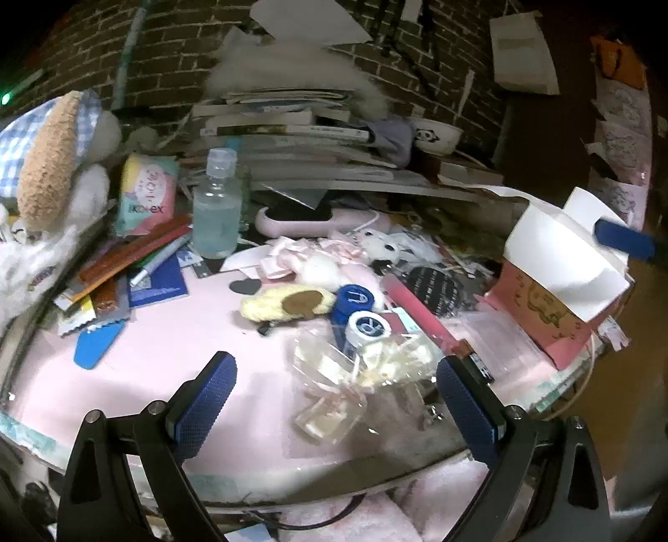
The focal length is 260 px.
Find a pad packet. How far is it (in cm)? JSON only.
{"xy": [146, 196], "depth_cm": 20.9}
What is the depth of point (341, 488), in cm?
9.9
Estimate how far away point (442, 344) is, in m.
0.19
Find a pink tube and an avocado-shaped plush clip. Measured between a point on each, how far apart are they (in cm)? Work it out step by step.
Pink tube: at (422, 317), depth ≈ 21.3 cm
Avocado-shaped plush clip: at (288, 304), depth ≈ 16.9 cm
Gap in the image plane ≈ 10.8 cm
Depth gap = 21.3 − 16.9 = 4.4 cm
Distance = √(gap in the image plane² + depth gap²) = √(10.8² + 4.4²) = 11.7 cm
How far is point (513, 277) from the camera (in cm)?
26.1
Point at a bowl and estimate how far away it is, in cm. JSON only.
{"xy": [439, 134], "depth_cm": 36.5}
